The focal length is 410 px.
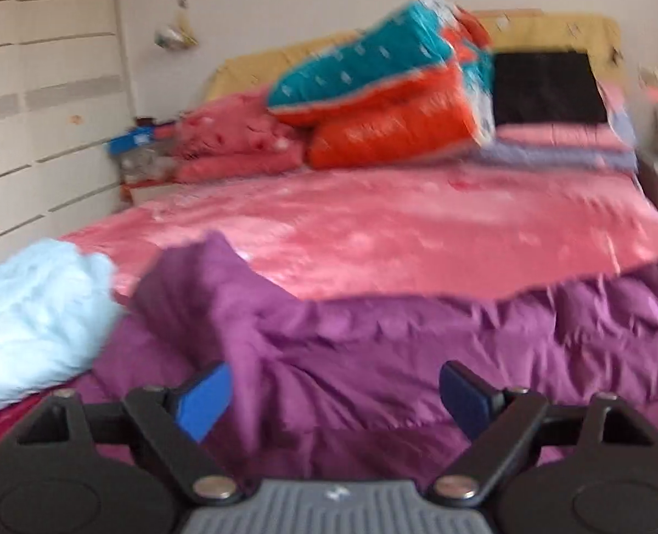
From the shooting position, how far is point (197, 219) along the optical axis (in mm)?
948

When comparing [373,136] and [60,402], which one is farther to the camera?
[373,136]

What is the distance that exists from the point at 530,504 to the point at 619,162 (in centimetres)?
122.1

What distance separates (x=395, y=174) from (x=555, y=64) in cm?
63.8

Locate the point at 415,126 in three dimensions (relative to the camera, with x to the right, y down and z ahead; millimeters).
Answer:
(230, -379, 1032)

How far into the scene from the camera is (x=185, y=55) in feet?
6.268

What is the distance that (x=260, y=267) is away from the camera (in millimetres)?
585

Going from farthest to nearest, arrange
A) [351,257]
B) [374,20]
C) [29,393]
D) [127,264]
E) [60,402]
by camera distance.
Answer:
[374,20]
[127,264]
[351,257]
[29,393]
[60,402]

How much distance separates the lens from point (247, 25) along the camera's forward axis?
5.605 feet

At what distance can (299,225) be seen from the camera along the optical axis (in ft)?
2.497

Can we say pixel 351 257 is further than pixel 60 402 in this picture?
Yes

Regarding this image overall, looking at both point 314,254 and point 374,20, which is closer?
point 314,254

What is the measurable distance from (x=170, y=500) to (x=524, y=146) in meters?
1.194

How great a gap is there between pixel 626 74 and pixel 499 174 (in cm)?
81.5

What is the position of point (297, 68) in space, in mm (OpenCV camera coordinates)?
(-102, -630, 1183)

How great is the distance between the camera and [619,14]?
100.4 cm

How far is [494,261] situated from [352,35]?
1.386 meters

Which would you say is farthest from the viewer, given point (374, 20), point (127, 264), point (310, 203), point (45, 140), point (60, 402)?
point (45, 140)

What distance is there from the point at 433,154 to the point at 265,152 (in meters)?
0.564

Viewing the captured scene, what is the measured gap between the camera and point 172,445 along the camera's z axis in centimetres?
7.2

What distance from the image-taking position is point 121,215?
3.985ft

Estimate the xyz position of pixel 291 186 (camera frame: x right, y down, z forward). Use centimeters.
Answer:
(-10.7, -22.8, 113.0)

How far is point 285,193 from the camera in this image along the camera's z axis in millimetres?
1052
